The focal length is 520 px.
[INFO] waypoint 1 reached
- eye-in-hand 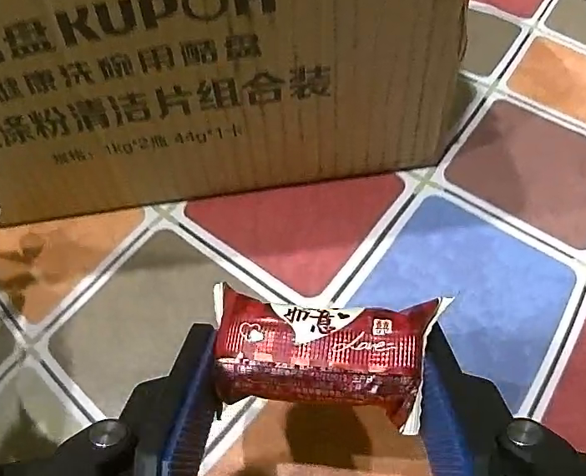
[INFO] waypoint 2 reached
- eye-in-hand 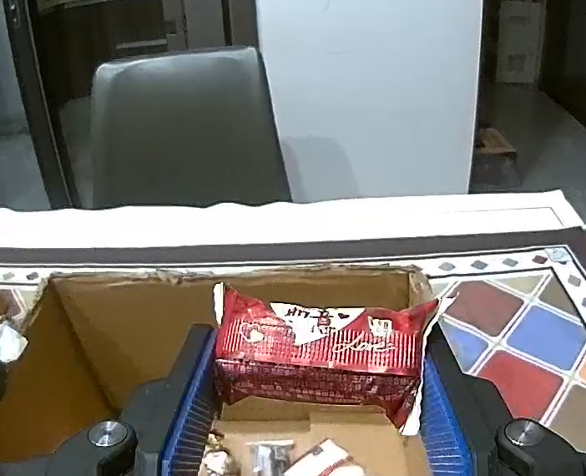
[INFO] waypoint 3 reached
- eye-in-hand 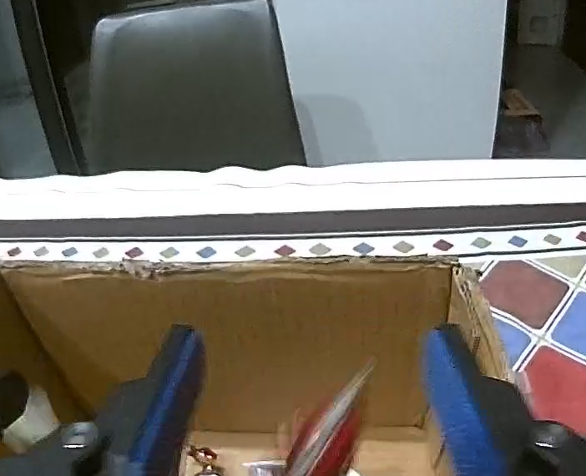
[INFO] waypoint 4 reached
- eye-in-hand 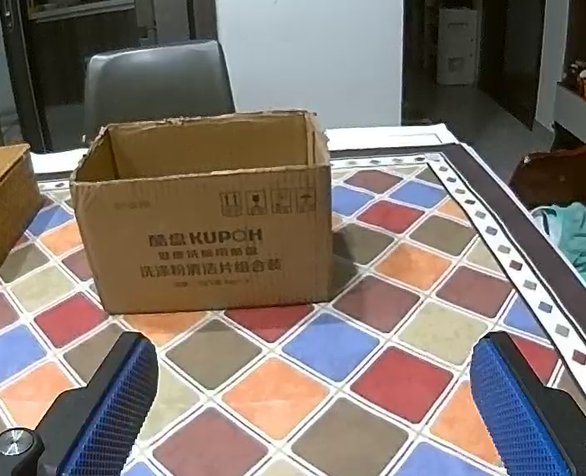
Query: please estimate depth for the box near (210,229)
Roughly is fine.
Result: About 449 mm.
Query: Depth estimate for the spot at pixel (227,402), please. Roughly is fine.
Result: I'd estimate 406 mm.
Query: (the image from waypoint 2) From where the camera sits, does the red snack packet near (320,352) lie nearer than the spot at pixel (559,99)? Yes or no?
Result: yes
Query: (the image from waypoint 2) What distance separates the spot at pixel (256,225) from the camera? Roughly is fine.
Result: It's 625 mm away.
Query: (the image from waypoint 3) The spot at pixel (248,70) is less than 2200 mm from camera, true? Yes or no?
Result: yes
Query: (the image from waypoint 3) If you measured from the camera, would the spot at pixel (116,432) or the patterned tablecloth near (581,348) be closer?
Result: That's the spot at pixel (116,432).
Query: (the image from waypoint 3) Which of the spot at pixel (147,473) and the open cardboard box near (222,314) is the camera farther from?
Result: The open cardboard box near (222,314) is deeper.
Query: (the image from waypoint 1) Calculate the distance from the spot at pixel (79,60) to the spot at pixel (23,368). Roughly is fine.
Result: Around 110 mm, point to point.
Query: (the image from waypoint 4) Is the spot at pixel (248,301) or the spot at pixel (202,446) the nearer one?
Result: The spot at pixel (202,446) is nearer.
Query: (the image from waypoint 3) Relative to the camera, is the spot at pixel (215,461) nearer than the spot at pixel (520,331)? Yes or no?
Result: yes
